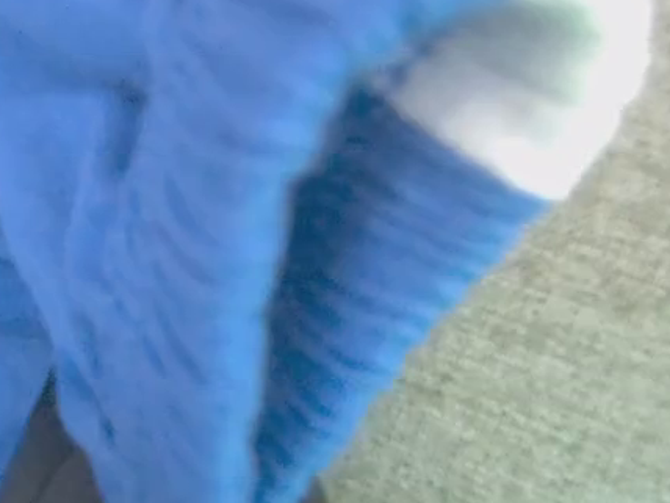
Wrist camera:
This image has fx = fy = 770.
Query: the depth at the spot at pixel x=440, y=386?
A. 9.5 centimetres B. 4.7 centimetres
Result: A
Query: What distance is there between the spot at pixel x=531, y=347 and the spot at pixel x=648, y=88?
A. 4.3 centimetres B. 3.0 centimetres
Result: B
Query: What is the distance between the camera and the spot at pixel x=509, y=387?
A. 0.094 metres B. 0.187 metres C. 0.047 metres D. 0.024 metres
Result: A
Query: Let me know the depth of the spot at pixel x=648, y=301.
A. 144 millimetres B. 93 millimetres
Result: B
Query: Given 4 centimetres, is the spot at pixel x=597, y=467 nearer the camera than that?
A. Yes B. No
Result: B
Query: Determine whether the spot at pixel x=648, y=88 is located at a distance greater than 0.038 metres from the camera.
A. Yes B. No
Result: A
